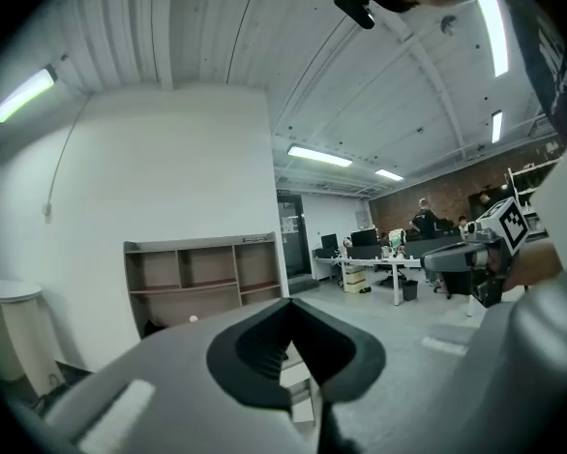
Which is at a greater distance from the camera, the shelf near (204, 277) or point (263, 148)? Answer: point (263, 148)
Which is at a greater distance from the camera, point (165, 204) or point (355, 114)? Answer: point (355, 114)
Which is at a greater distance from the camera, point (337, 207) or point (379, 279)? Answer: point (337, 207)
Which is at a greater distance from the camera, point (282, 146) or point (375, 174)? Answer: point (375, 174)
What is the direct line distance between point (282, 146) and point (379, 279)? In metres, please. Number only. Answer: 3.76
